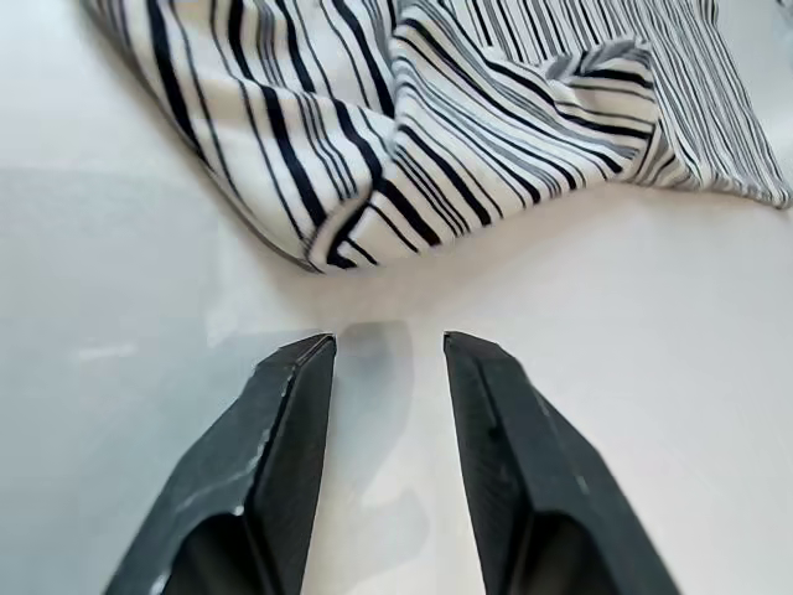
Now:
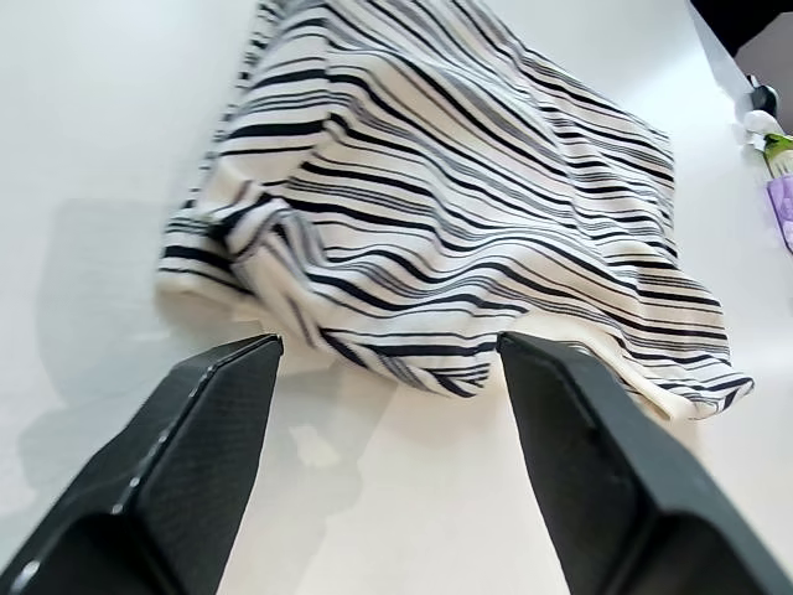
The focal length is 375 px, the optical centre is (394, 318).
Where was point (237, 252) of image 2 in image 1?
moved
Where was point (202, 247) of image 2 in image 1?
moved
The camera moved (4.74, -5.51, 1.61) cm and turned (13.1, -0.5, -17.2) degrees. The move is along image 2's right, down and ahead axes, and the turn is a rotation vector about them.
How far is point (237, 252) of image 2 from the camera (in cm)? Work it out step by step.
In image 1: it moved, so can't triangulate
Depth by eye ≈ 10.7 cm
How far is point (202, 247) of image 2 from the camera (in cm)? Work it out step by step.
In image 1: it moved, so can't triangulate
Depth by eye ≈ 10.8 cm
